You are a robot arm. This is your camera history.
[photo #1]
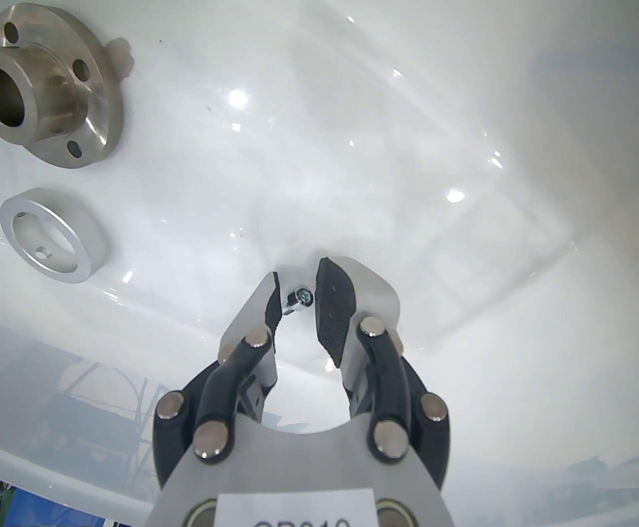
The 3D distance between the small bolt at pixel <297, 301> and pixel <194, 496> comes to 0.10 metres.
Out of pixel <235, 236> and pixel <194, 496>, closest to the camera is pixel <194, 496>.
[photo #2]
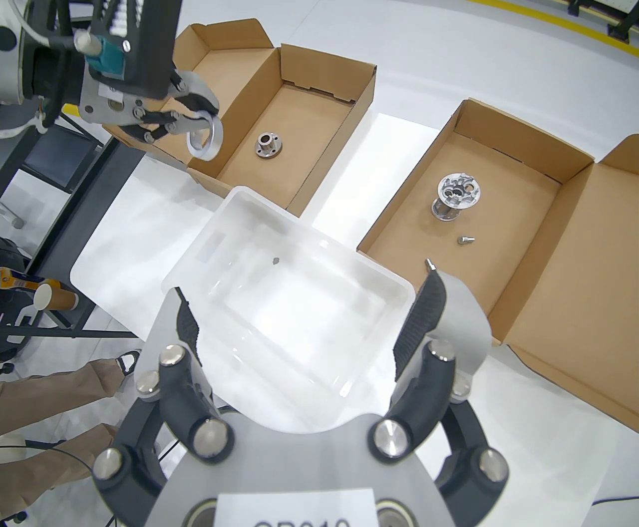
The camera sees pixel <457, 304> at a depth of 0.08 metres.
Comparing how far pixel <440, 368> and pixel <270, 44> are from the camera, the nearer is pixel <440, 368>.
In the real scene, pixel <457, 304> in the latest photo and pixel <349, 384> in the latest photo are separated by 0.31 metres, point to point.
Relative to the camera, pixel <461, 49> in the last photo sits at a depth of 1.09 metres.
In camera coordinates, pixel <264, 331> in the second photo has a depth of 0.40 metres.
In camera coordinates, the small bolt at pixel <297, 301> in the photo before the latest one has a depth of 0.14 metres.
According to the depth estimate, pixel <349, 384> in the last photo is 0.35 metres from the camera.
